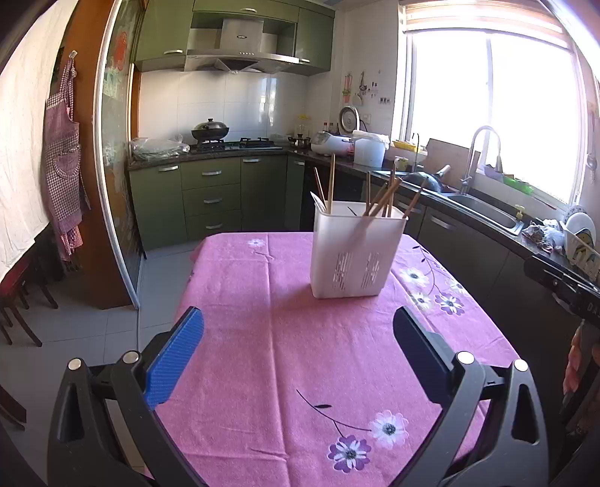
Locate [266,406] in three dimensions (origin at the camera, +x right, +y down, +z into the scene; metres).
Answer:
(-0.037, 0.188, 0.220)

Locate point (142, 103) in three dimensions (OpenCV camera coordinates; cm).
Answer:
(-140.5, -128.4, 142.9)

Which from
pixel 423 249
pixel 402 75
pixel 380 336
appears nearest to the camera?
pixel 380 336

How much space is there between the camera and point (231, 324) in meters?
0.330

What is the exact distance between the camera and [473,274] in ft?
2.277

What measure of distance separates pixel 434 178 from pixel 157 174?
1.796m

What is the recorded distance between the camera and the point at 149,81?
1358 millimetres

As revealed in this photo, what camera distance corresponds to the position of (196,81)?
1.589 meters

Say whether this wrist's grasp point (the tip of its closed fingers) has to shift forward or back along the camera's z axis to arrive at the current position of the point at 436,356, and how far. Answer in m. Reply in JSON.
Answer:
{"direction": "back", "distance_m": 0.062}

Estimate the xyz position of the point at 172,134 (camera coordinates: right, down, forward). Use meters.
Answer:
(-1.161, -1.026, 1.726)

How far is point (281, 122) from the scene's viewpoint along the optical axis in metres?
2.202

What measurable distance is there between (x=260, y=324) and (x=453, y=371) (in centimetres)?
30.9

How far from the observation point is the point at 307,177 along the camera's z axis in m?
1.634

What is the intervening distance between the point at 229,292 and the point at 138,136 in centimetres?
206.9

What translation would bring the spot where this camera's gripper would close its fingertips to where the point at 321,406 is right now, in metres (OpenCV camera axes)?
(0.028, 0.156, 0.093)

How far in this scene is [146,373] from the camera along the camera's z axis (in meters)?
0.060

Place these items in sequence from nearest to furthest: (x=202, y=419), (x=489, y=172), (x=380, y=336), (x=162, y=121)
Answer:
(x=202, y=419)
(x=380, y=336)
(x=489, y=172)
(x=162, y=121)

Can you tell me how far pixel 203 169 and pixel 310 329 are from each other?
1591 mm

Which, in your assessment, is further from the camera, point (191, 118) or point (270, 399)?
point (191, 118)

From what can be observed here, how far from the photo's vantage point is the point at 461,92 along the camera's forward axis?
100.3 cm

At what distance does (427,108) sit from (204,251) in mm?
1771

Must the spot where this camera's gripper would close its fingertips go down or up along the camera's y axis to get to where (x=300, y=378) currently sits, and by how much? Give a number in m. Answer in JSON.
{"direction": "down", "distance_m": 0.135}

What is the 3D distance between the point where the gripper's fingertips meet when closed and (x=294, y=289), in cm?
29.0

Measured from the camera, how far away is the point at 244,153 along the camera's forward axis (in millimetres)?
1660

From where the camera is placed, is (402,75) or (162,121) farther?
(162,121)

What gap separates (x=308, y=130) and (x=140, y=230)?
6.184 ft

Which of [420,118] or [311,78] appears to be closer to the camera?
[420,118]
